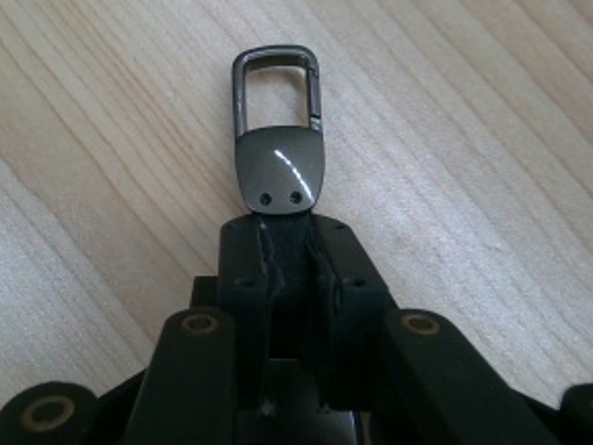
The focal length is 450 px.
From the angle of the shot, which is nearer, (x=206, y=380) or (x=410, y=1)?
(x=206, y=380)

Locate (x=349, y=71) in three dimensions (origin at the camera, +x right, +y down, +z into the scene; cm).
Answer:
(1.3, -4.0, 12.1)

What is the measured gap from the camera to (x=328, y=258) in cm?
8.0

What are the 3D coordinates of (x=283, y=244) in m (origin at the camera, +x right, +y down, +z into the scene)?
(-0.003, 0.004, 0.087)

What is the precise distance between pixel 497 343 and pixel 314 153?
2.89 inches

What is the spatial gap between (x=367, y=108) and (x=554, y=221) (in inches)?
2.24

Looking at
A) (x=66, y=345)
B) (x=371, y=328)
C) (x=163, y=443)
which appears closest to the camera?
(x=163, y=443)

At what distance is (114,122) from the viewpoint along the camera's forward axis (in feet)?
0.375

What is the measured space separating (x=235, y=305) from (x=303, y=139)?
1.39 inches

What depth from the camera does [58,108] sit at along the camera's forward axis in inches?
4.45

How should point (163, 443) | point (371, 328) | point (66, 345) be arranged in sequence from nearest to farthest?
1. point (163, 443)
2. point (371, 328)
3. point (66, 345)

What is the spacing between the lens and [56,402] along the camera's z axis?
0.176 feet

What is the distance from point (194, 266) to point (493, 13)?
0.104 metres

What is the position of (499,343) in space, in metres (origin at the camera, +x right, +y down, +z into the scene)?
(0.052, 0.031, 0.121)

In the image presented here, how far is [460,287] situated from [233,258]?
0.224 feet

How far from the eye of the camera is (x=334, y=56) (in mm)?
121

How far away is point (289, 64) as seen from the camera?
0.378ft

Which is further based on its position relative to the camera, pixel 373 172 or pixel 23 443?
pixel 373 172

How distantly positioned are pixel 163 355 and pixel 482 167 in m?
0.097

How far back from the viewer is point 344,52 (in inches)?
4.77

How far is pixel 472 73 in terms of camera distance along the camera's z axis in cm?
12.4

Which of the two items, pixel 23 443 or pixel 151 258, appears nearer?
pixel 23 443

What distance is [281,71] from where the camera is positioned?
11.9 cm
